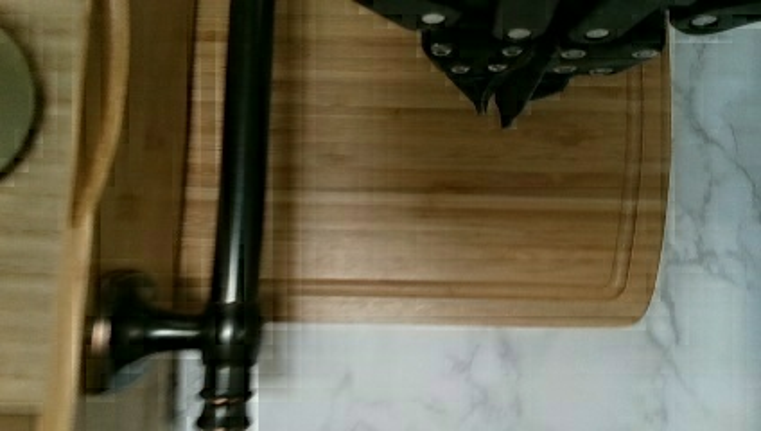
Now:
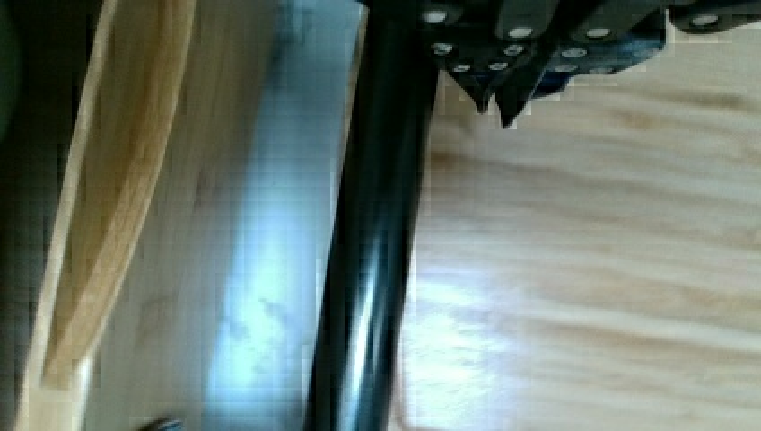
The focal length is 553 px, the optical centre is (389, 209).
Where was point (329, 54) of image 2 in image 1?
out of view
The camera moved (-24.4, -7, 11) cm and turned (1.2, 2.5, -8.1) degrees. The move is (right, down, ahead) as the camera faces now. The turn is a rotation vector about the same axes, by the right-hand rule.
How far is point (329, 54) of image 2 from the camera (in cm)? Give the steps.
Match in image 1: out of view, so can't triangulate
Estimated depth ~ 21.2 cm
